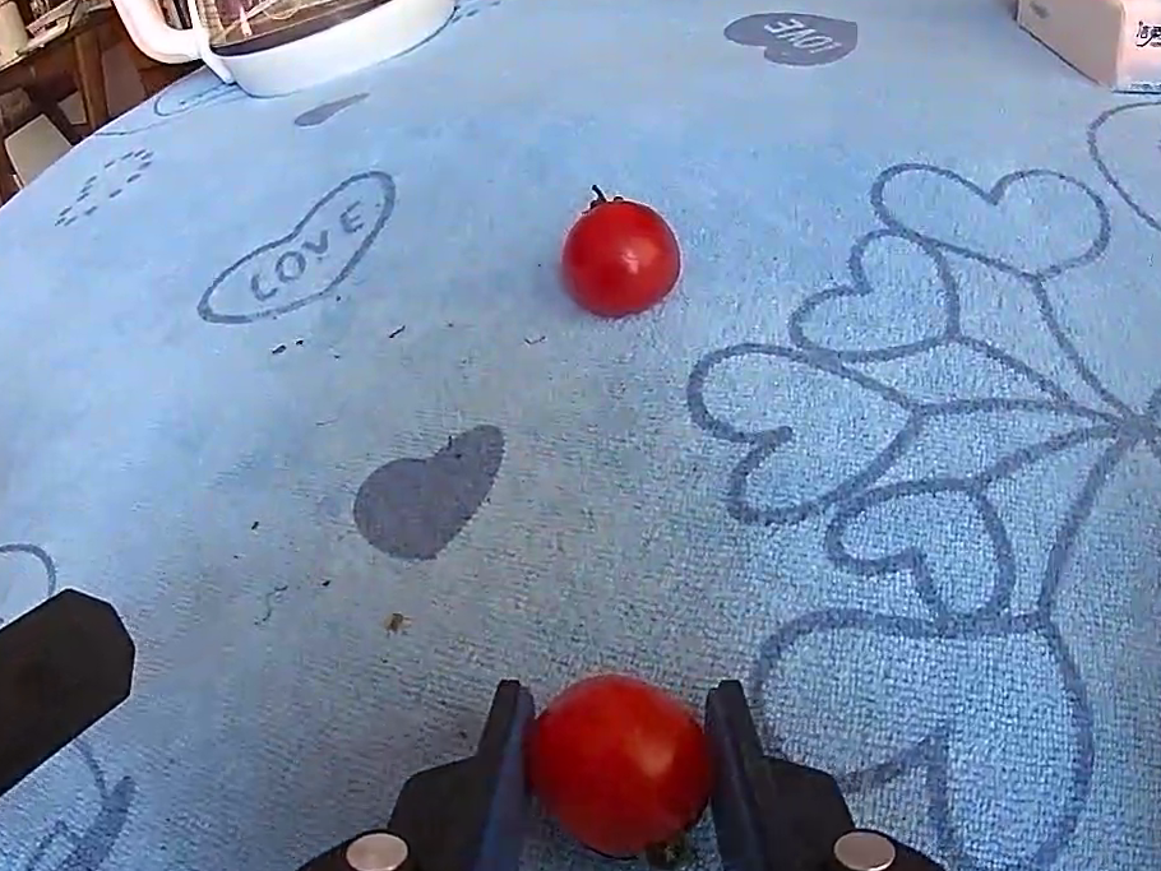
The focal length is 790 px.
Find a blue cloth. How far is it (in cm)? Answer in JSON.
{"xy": [1036, 426], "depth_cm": 15.3}
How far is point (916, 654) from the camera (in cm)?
12.8
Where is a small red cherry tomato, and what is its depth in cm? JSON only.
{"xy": [618, 759], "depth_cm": 10.4}
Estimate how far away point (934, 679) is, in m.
0.125
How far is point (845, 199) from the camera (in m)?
0.212
